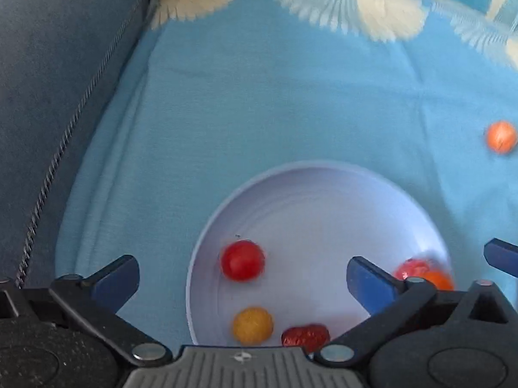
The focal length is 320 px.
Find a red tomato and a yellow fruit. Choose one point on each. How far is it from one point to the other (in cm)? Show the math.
Red tomato: at (242, 261), depth: about 20.0 cm
Yellow fruit: at (252, 325), depth: about 18.5 cm
Difference across the image: about 3.9 cm
Depth difference = 20.0 - 18.5 = 1.5 cm
Distance = sqrt(difference across the image^2 + depth difference^2) = sqrt(3.9^2 + 1.5^2) = 4.2 cm
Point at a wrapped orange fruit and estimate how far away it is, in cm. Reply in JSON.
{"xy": [502, 136], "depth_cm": 26.4}
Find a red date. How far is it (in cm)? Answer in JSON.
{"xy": [305, 337], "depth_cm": 18.3}
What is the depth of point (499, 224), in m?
0.238
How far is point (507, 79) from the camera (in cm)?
34.3
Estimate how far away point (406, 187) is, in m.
0.263
